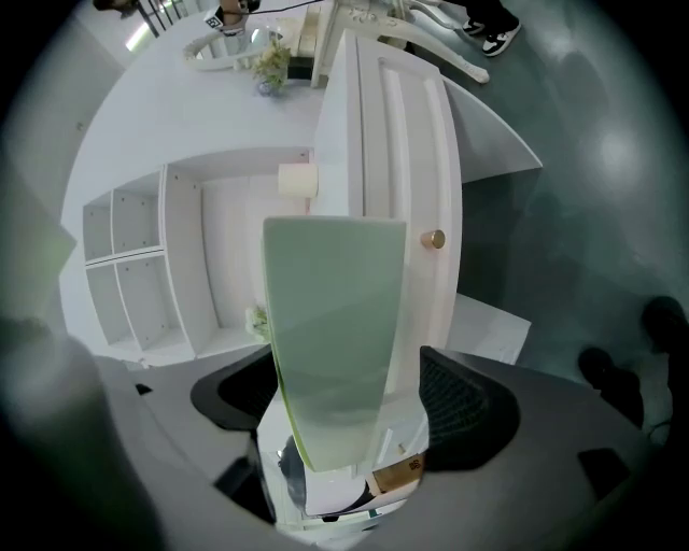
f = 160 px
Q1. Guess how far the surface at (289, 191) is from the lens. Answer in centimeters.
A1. 37.0 centimeters

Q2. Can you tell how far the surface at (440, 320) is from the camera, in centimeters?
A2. 21.5 centimeters

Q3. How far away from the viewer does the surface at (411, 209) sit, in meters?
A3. 0.169 meters

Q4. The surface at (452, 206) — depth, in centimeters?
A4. 18.5 centimeters

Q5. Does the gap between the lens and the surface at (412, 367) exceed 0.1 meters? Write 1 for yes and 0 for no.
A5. 1

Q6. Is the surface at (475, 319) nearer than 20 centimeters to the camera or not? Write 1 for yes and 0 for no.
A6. 0

